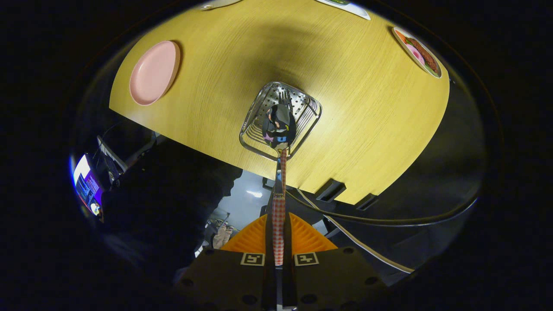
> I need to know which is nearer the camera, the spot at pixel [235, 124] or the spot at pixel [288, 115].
the spot at pixel [288, 115]
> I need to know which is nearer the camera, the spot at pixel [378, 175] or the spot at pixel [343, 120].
the spot at pixel [343, 120]
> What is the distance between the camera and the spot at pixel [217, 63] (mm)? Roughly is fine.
approximately 180 millimeters
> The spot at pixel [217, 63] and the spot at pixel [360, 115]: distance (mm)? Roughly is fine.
approximately 294 millimeters
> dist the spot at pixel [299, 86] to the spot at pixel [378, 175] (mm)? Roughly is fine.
approximately 322 millimeters
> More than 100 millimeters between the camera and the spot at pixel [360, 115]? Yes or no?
yes
